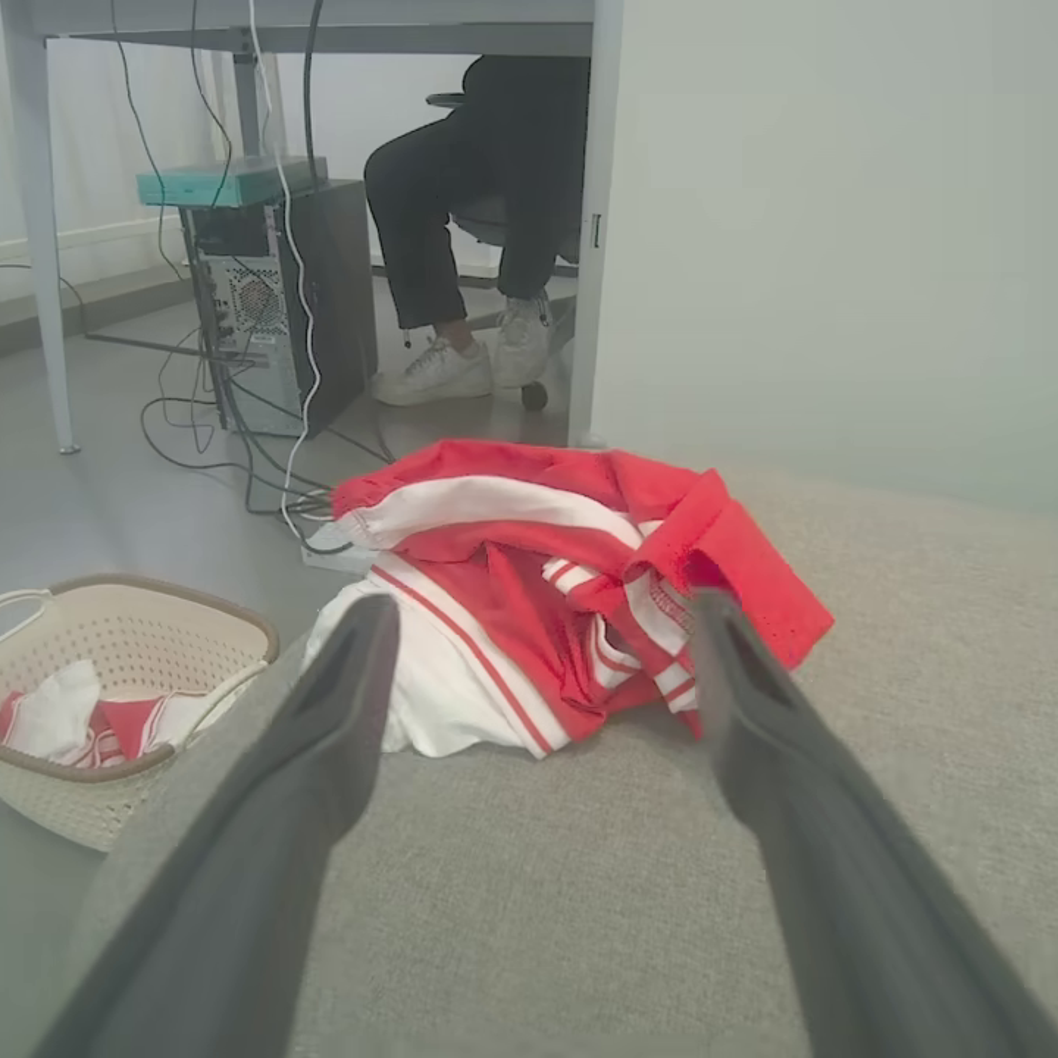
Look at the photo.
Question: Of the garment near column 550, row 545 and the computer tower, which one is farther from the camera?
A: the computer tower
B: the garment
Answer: A

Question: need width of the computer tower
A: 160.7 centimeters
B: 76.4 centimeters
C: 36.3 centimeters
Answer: C

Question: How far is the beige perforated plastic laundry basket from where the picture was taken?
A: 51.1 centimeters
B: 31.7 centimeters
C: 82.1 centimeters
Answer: C

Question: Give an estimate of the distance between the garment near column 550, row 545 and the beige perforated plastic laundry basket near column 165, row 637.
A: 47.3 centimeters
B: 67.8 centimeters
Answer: B

